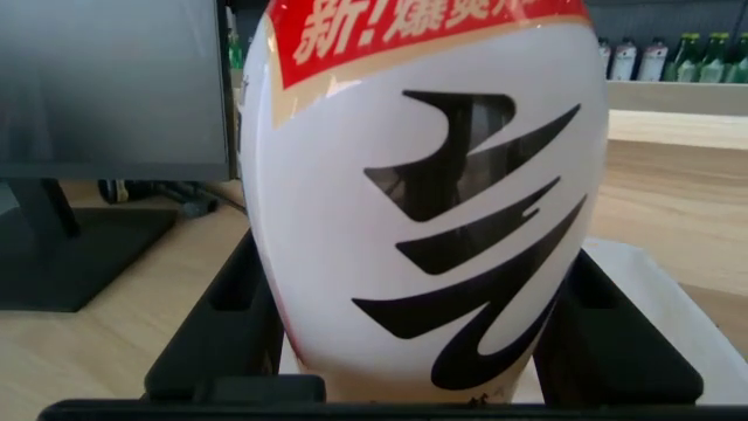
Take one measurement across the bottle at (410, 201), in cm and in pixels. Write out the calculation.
Physical span ≈ 6.2 cm
Edges: (248, 201), (594, 201)
Apparent span = 594 − 248 = 346 px
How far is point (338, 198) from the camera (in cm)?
6.0
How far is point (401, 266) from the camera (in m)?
0.064
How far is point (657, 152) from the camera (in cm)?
31.1
